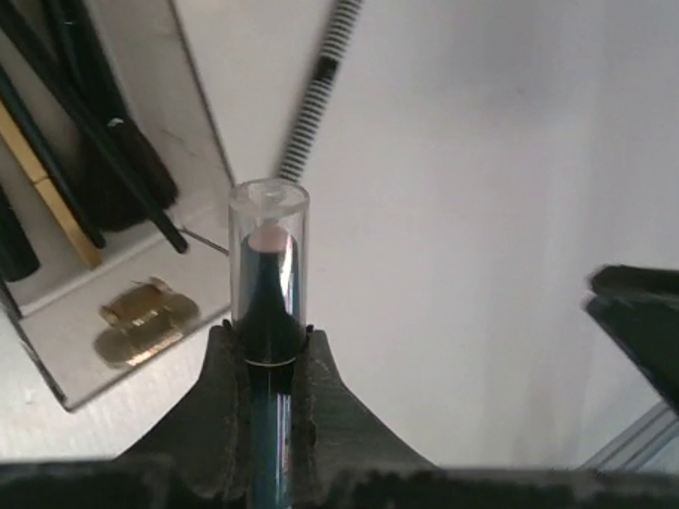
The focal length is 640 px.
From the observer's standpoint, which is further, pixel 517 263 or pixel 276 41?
pixel 517 263

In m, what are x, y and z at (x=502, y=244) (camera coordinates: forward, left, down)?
(0.423, -0.103, -0.007)

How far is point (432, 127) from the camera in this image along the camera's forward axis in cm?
35.0

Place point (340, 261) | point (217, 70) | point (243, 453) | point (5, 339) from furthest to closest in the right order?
point (340, 261)
point (217, 70)
point (5, 339)
point (243, 453)

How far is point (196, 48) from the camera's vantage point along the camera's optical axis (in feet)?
0.816

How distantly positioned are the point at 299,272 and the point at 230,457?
0.186 ft

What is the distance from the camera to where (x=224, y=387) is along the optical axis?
0.103 m

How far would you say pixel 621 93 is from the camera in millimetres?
466

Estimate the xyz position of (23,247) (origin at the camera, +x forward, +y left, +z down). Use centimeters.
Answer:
(21.0, 10.8, -0.3)

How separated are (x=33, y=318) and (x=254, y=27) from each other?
14.5cm

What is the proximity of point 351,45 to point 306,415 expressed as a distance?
0.240 metres

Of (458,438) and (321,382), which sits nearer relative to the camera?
(321,382)

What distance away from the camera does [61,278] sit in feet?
0.773

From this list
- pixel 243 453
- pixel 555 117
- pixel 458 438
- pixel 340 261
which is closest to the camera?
pixel 243 453

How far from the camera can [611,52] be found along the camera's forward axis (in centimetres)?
44.5

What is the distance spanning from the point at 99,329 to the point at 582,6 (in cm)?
34.7

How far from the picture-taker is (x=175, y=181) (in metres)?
0.255

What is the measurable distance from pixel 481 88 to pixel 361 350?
0.527ft

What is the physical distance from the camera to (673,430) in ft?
2.417

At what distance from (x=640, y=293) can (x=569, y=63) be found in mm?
198

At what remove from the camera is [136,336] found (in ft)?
0.705

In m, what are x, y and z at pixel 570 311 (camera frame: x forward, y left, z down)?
(0.509, -0.177, 0.044)

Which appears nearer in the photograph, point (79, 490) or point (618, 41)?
point (79, 490)
